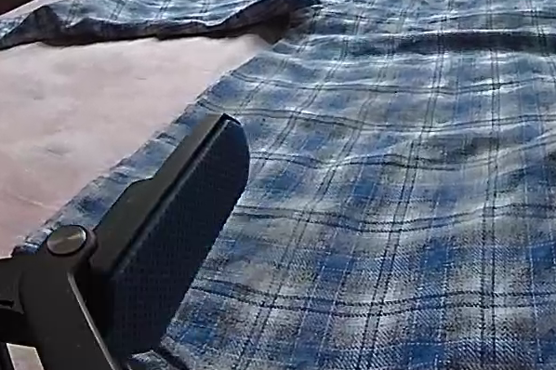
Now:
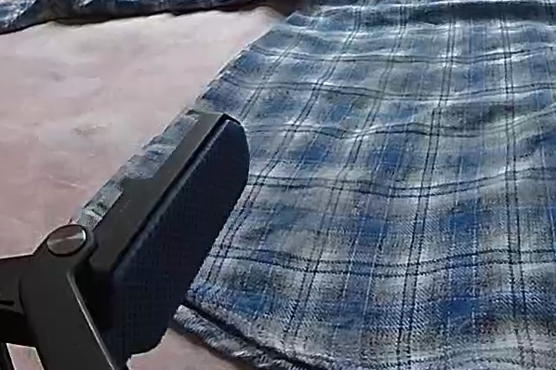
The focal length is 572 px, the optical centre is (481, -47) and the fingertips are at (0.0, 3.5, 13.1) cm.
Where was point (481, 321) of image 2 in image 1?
out of view
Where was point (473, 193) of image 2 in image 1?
[448, 230]
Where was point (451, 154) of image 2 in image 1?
[428, 188]
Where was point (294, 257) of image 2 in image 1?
[251, 290]
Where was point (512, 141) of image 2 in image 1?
[494, 175]
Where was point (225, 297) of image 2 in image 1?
[174, 327]
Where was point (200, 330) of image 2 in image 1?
[145, 360]
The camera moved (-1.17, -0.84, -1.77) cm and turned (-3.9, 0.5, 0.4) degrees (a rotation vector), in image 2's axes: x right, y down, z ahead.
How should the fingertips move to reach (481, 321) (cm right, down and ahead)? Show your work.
In image 1: out of view, so can't triangulate
Depth by eye ≈ 16.8 cm
Right of the camera ≈ 0.0 cm
Down from the camera ≈ 12.7 cm
From the fingertips = (right, down, depth) - fingertips = (0.0, 12.7, 16.8) - (0.0, 3.5, 13.1) = (0.0, 9.2, 3.7) cm
Would closing now pinch that exact spot? no
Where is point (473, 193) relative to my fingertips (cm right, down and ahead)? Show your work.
In image 1: (448, 230)
Lens distortion: too large to triangulate
Depth by eye ≈ 24.6 cm
Right of the camera ≈ -0.4 cm
Down from the camera ≈ 11.0 cm
From the fingertips = (right, down, depth) - fingertips = (-0.4, 11.0, 24.6) - (0.0, 3.5, 13.1) = (-0.4, 7.5, 11.5) cm
Would closing now pinch that exact spot? no
